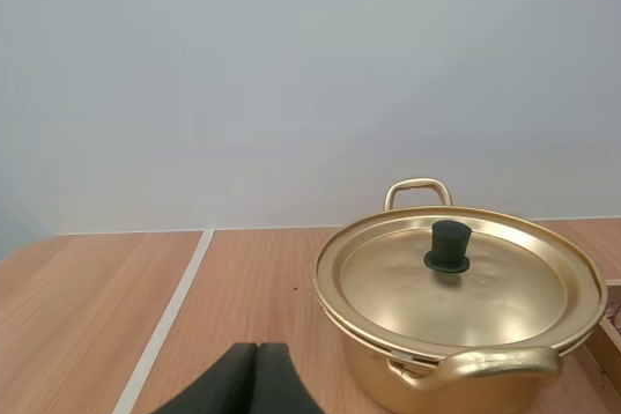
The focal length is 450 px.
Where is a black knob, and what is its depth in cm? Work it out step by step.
Pixel: (449, 245)
Edge pixels: (445, 273), (450, 220)
Apparent size = √((450 - 445)² + (273 - 220)²) = 53 px
Real size ≈ 3.2 cm
Distance from the camera = focal length × real size / apparent size = 450 × 3.2 / 53 = 27.2 cm
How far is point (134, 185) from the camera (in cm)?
48.6
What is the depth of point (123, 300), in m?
0.400
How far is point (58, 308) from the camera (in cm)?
39.3
